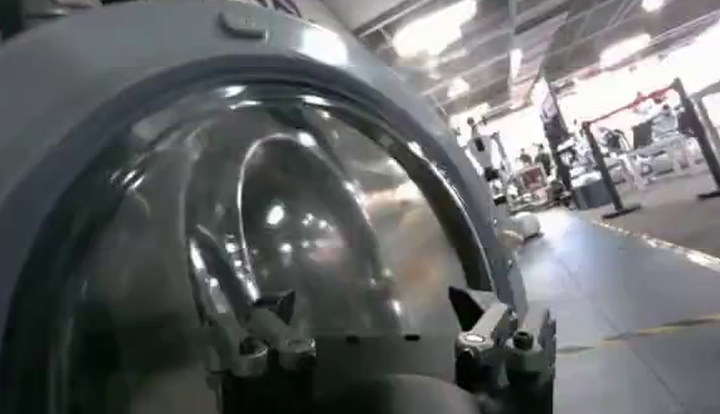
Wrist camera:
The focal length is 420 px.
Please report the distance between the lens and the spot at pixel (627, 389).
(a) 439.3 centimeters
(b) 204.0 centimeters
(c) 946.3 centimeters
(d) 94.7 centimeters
d
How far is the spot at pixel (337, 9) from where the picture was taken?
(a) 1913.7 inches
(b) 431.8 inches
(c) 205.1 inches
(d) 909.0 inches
c
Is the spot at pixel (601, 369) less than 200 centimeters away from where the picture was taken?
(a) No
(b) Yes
b
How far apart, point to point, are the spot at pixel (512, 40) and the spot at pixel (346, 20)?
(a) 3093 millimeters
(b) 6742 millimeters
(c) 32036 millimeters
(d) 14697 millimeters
a
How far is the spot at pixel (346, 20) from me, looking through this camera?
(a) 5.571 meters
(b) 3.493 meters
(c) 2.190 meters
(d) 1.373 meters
a
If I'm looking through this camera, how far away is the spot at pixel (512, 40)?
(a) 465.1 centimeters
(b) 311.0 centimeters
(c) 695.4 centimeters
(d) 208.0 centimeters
c
